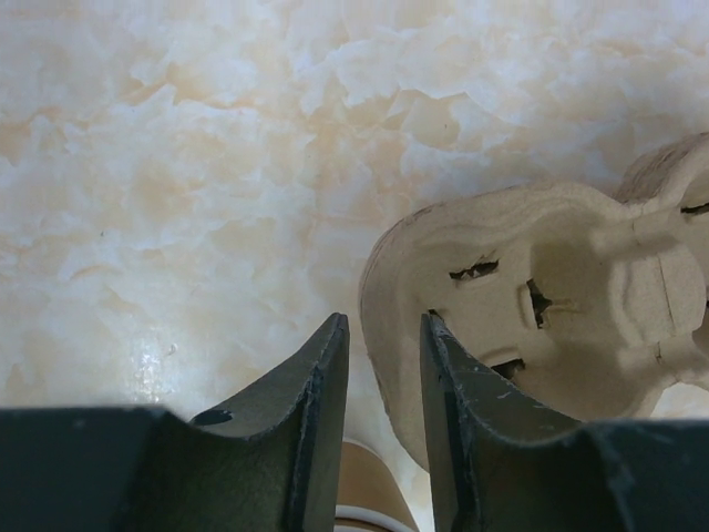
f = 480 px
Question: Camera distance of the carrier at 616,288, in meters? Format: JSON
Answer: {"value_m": 0.168}

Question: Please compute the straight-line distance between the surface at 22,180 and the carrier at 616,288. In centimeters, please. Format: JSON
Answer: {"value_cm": 26.8}

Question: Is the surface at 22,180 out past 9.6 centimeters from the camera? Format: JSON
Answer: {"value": true}

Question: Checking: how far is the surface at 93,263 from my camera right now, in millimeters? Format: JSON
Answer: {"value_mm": 239}

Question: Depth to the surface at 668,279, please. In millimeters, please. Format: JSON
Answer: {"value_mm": 167}

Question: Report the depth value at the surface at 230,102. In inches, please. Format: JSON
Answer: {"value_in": 9.3}

